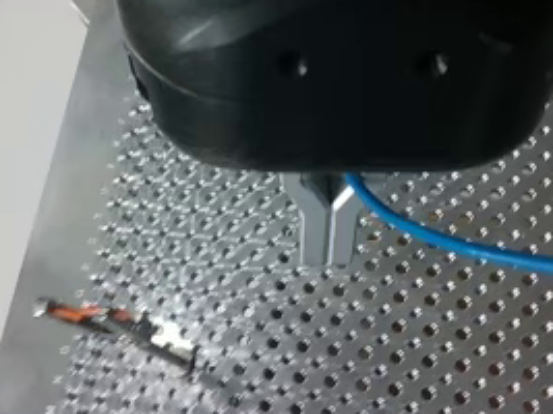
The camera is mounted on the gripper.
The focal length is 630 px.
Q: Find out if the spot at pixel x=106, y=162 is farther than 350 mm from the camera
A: Yes
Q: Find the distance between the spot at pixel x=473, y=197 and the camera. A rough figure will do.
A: 432 mm
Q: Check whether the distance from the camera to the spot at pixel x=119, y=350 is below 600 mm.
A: Yes
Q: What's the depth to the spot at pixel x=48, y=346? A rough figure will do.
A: 436 mm
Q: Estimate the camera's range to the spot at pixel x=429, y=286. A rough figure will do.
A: 413 mm
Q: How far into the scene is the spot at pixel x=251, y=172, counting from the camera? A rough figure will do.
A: 464 mm
